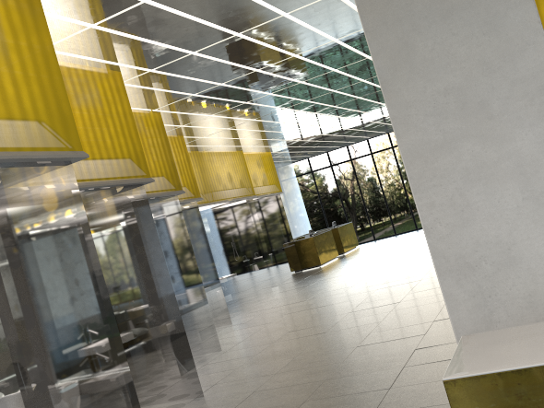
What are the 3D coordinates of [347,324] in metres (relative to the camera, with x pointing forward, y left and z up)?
(18.06, -1.59, -2.68)

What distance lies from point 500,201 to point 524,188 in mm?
254

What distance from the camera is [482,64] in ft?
29.2

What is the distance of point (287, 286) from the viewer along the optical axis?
32.3m

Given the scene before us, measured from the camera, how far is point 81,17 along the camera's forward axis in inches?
404

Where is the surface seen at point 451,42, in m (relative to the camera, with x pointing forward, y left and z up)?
(8.96, -1.81, 1.68)

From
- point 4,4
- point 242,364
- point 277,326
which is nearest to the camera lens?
point 4,4

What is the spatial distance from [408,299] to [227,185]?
501 inches

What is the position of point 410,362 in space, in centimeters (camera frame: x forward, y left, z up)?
(1256, -203, -241)

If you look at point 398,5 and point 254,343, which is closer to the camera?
point 398,5

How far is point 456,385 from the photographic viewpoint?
6087mm

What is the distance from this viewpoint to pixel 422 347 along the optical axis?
13.5 m

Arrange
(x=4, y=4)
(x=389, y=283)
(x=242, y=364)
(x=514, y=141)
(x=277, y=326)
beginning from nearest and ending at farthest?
(x=4, y=4), (x=514, y=141), (x=242, y=364), (x=277, y=326), (x=389, y=283)

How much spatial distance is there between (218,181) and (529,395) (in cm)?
2473

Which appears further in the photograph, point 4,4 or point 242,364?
point 242,364

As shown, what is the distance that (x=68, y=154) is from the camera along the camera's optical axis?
27.2ft

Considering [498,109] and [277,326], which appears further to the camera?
[277,326]

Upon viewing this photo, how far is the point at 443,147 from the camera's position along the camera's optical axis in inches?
356

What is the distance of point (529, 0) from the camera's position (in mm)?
8735

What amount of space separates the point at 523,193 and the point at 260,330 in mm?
12730

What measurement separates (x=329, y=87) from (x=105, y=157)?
1224 cm

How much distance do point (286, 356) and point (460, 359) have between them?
369 inches

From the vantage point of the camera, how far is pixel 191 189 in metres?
23.5
